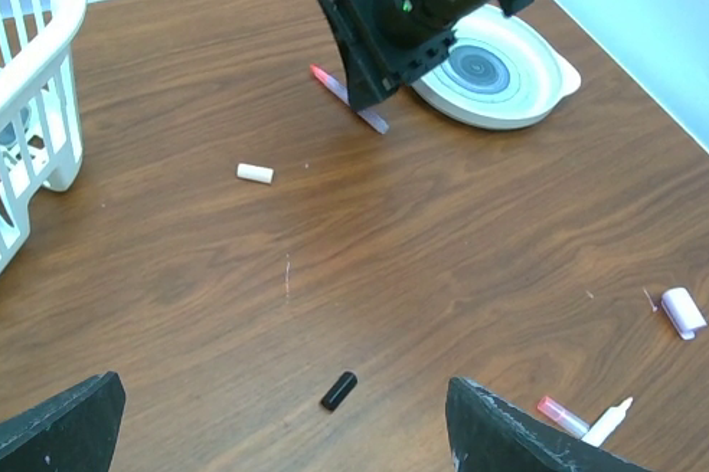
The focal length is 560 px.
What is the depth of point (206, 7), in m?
0.59
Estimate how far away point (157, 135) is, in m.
0.50
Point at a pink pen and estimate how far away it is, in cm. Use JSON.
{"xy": [549, 407], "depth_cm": 43.7}
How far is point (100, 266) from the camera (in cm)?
42.7
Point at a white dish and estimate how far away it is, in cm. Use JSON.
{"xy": [500, 81], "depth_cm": 60.4}
